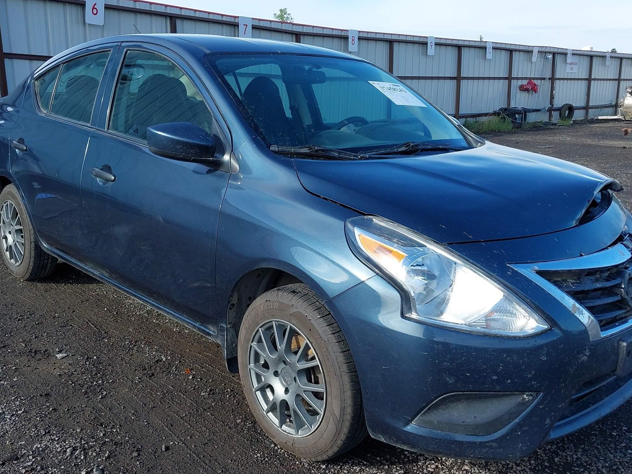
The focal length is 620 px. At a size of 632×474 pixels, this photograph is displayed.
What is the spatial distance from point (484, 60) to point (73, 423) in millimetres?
22836

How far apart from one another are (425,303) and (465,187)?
0.66 m

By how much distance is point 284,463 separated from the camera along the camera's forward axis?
8.35ft

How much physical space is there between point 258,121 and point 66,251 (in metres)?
1.80

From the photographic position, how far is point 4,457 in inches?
100

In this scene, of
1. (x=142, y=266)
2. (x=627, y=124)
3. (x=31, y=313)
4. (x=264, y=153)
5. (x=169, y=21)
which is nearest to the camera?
(x=264, y=153)

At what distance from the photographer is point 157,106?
3.26 m

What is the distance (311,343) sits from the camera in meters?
2.37

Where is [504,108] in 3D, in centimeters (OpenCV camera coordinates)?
(717, -488, 2348)

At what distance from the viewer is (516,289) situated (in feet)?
6.88

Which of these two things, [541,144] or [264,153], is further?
[541,144]

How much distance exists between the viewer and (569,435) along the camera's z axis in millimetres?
2765

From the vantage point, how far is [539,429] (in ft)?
7.04

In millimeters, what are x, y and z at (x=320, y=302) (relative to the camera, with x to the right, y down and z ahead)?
(19, 247, 2355)

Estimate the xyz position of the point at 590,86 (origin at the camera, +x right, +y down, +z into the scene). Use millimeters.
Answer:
(12816, -7061, 28906)

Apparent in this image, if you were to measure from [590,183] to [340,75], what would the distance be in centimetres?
150

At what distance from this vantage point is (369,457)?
8.50 ft

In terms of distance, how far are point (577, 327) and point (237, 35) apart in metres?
15.5

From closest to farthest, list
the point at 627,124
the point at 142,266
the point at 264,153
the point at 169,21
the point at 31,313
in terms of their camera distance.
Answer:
the point at 264,153 → the point at 142,266 → the point at 31,313 → the point at 169,21 → the point at 627,124

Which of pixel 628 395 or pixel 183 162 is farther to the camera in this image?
pixel 183 162

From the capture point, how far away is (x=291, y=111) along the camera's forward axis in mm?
3049

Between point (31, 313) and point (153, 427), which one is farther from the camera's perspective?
point (31, 313)

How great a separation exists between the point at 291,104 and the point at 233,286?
0.99m
